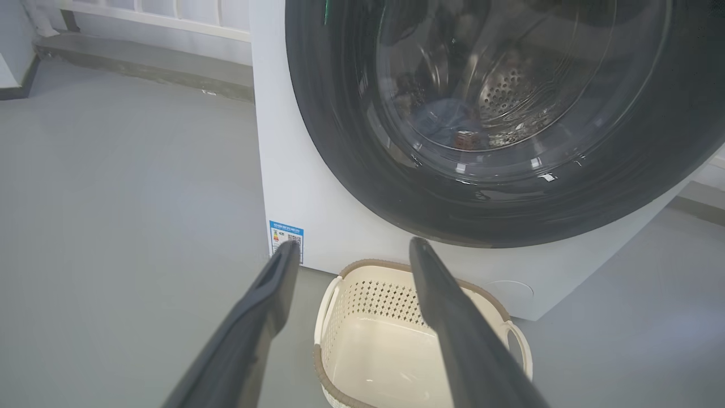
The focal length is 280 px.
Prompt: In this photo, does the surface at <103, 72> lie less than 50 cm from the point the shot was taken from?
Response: No

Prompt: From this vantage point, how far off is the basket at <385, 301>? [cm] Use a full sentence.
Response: Looking through the camera, the basket at <385, 301> is about 51.7 cm away.

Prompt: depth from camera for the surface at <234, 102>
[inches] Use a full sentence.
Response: The distance from the camera to the surface at <234, 102> is 38.5 in.

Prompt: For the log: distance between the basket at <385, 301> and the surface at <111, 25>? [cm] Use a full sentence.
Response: From the basket at <385, 301> to the surface at <111, 25> it is 138.6 cm.

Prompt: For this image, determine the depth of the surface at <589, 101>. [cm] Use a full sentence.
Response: The depth of the surface at <589, 101> is 33.1 cm.

